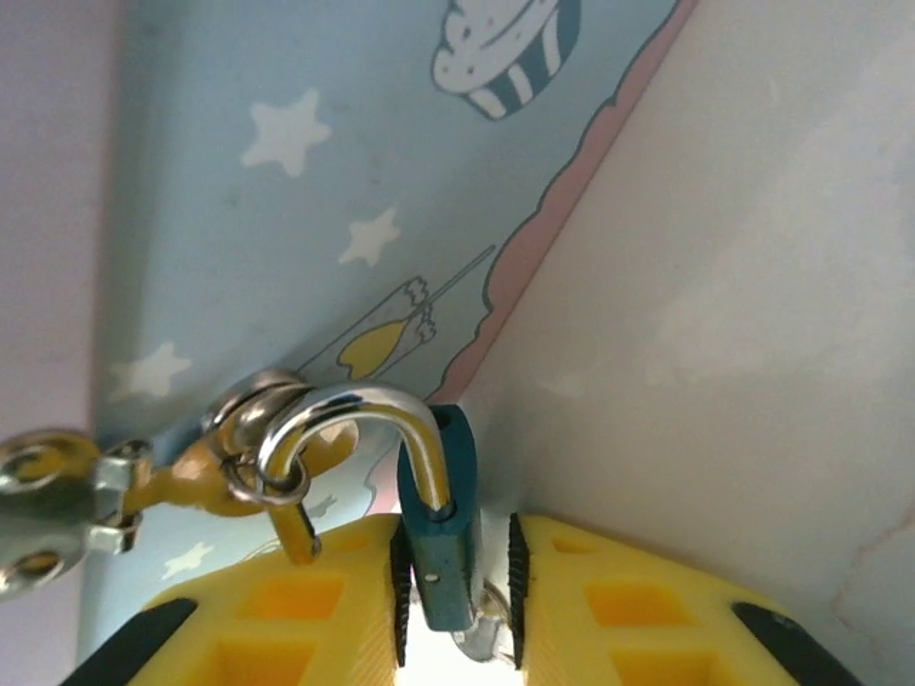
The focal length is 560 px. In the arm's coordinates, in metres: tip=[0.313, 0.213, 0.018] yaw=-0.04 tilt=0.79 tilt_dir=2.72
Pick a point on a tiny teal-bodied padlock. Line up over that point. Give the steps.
Tiny teal-bodied padlock: at (446, 493)
Going straight down, the gripper lands at: (462, 543)
Error right in the image ≈ 0.008 m (measured in the arm's xy plane; from this camera angle, the point appears left of the landing spot)
Error up in the image ≈ 0.016 m
Image right, in the arm's axes = (cos(yaw), sin(yaw)) = (cos(-0.04), sin(-0.04)) = (0.999, -0.040)
Image up, in the arm's axes = (-sin(yaw), cos(yaw)) = (0.040, 0.999)
Move = error right · image right + error up · image up = 0.008 · (0.999, -0.040) + 0.016 · (0.040, 0.999) = (0.009, 0.016) m
New position = tip + move = (0.313, 0.213) + (0.009, 0.016) = (0.322, 0.229) m
Distance to move = √(0.009² + 0.016²) = 0.018 m
Lined up before moving (within 0.02 m)? 0.018 < 0.02, so yes
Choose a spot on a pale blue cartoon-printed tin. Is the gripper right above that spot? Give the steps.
Pale blue cartoon-printed tin: at (258, 187)
Going straight down, the gripper lands at: (462, 543)
Error right in the image ≈ 0.010 m (measured in the arm's xy plane; from this camera angle, the point appears left of the landing spot)
Error up in the image ≈ 0.054 m
Image right, in the arm's axes = (cos(yaw), sin(yaw)) = (cos(-0.04), sin(-0.04)) = (0.999, -0.040)
Image up, in the arm's axes = (-sin(yaw), cos(yaw)) = (0.040, 0.999)
Move = error right · image right + error up · image up = 0.010 · (0.999, -0.040) + 0.054 · (0.040, 0.999) = (0.012, 0.054) m
New position = tip + move = (0.313, 0.213) + (0.012, 0.054) = (0.325, 0.267) m
Distance to move = √(0.012² + 0.054²) = 0.055 m
Lined up (within 0.02 m)? 0.055 ≥ 0.02, so no
